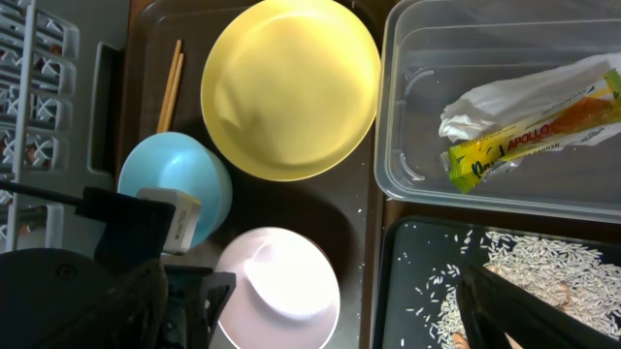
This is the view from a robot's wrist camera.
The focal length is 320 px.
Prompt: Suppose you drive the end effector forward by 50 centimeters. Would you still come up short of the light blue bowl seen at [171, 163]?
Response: Nope

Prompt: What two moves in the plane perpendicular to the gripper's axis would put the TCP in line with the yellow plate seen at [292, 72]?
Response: Left 0.7 inches, up 1.2 inches

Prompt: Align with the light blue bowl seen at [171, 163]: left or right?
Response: Left

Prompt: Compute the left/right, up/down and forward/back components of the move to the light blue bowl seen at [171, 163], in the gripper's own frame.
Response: Left 6.1 inches, down 2.6 inches, forward 10.0 inches

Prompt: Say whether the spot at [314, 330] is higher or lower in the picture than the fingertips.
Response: Lower

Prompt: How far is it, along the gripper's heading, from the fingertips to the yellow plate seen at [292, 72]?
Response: Approx. 10.4 inches

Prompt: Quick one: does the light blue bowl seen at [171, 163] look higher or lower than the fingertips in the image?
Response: Higher

